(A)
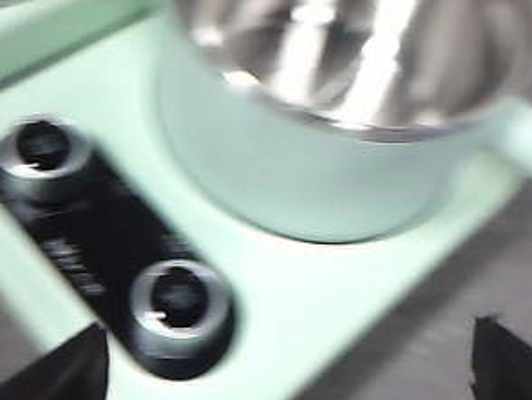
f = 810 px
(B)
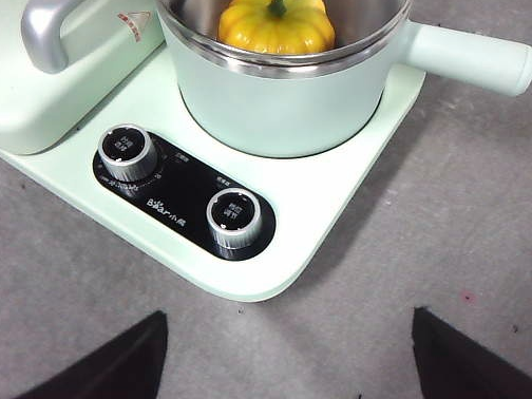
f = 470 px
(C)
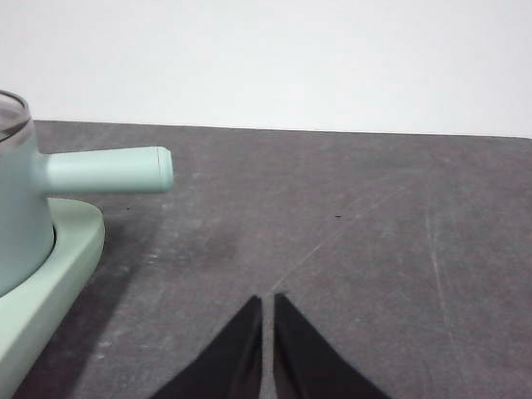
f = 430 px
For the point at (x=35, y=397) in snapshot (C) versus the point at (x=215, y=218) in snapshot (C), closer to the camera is the point at (x=35, y=397) in snapshot (C).
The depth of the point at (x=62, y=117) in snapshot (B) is 325 mm.
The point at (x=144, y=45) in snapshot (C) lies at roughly 677 mm from the camera.
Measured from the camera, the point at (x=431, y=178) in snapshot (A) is 333 mm away.
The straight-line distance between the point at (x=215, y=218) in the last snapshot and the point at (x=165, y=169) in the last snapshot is 176 mm.
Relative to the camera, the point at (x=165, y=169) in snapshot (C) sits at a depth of 285 mm.
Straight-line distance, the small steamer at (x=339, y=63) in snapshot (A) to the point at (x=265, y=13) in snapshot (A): 42 mm.
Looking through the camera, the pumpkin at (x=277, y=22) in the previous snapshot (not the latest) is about 318 mm away.
